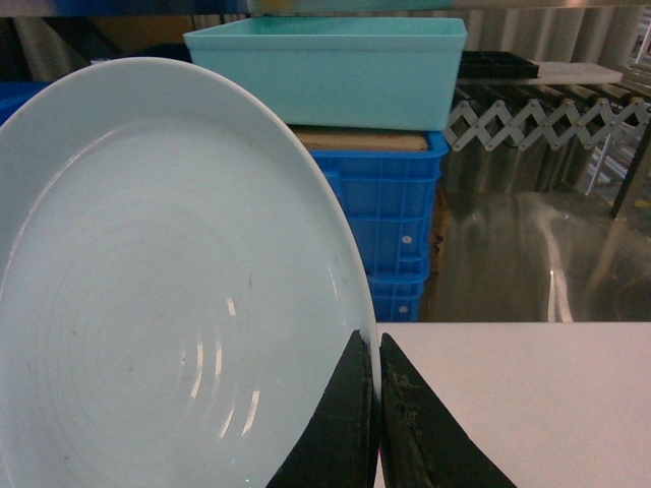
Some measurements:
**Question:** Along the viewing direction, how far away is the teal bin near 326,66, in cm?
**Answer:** Looks like 45.6cm.

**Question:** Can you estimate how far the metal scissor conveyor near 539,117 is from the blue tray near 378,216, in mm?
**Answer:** About 1014mm.

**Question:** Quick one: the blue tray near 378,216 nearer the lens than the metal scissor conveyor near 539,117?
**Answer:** Yep.

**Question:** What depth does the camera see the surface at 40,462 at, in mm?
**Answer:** Approximately 136mm.

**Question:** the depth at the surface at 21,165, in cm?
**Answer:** It's roughly 14.1cm from the lens.

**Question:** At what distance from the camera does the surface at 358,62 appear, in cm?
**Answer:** About 44.6cm from the camera.

